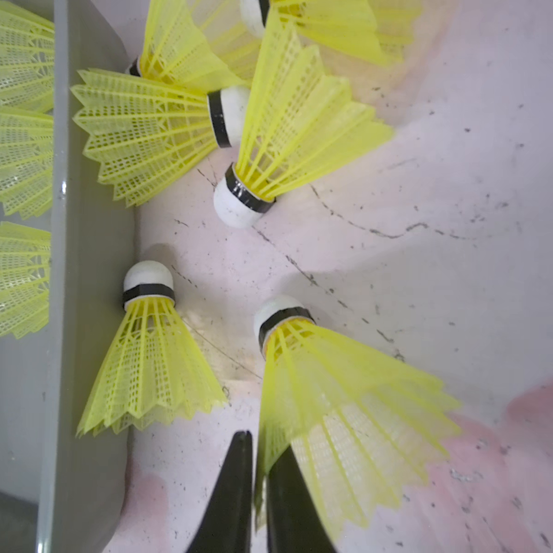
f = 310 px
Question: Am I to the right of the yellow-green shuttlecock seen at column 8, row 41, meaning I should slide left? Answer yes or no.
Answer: Yes

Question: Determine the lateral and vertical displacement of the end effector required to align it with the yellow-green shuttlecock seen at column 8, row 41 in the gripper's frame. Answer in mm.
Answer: You'd move 143 millimetres left and 118 millimetres up.

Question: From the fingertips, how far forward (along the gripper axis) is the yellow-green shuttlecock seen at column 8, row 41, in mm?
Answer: 148 millimetres or so.

